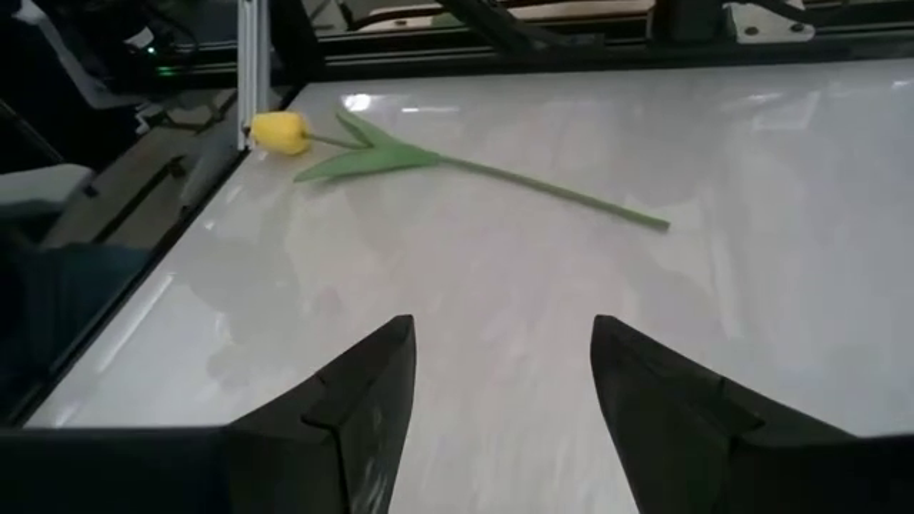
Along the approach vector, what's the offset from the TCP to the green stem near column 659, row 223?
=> I'd say 16.7 cm.
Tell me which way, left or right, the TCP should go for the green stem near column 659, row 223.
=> That's right.
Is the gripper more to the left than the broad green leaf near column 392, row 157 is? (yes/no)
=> no
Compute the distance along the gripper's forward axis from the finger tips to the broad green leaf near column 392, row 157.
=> Something like 26.5 cm.
